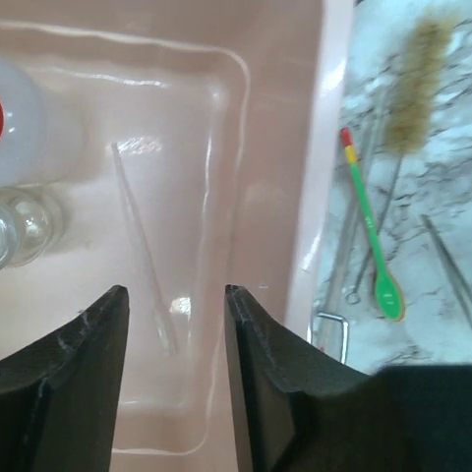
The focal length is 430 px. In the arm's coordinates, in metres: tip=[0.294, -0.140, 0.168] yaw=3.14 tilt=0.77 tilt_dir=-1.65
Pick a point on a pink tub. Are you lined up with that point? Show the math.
Pink tub: pixel (315, 147)
Spot straight below the gripper: (170, 244)
Gap right in the picture ≈ 0.050 m
Gap up in the picture ≈ 0.052 m
Picture right, in the arm's axes = (cos(yaw), sin(yaw)) = (cos(3.14), sin(3.14)) = (-1.000, 0.002)
Picture up, in the arm's axes = (-sin(yaw), cos(yaw)) = (-0.002, -1.000)
Move = gap right × picture right + gap up × picture up = 0.050 × (-1.000, 0.002) + 0.052 × (-0.002, -1.000) = (-0.050, -0.052) m
Goal = tip + move = (0.294, -0.140) + (-0.050, -0.052) = (0.244, -0.192) m
Distance to move = √((-0.050)² + (-0.052)²) = 0.072 m
Lined up (within 0.02 m)? 0.072 ≥ 0.02, so no
